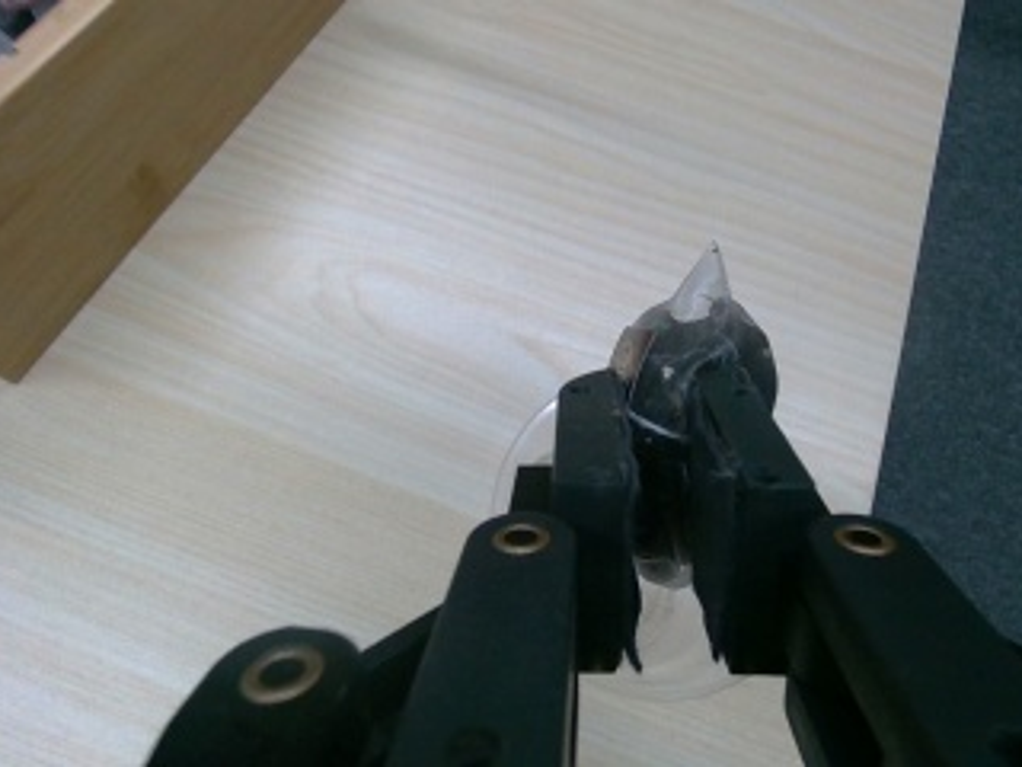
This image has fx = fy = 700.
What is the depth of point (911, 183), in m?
0.32
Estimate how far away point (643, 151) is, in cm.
31.1
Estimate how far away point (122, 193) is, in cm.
25.2
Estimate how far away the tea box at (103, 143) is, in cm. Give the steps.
Actual size ≈ 7.2 cm
Endpoints: (0, 55), (170, 201)
Size in pixels = √((170 − 0)² + (201 − 55)²) = 224 px
Depth = focal length × actual size / size in pixels = 700 × 7.2 / 224 = 22.5 cm
